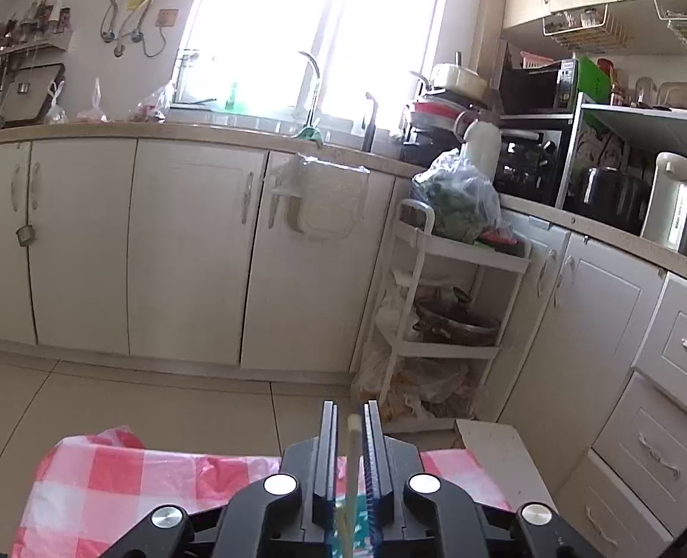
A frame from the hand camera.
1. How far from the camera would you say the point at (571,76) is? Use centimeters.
101cm.
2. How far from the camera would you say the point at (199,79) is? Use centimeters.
130cm.
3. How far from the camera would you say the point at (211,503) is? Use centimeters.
27cm.
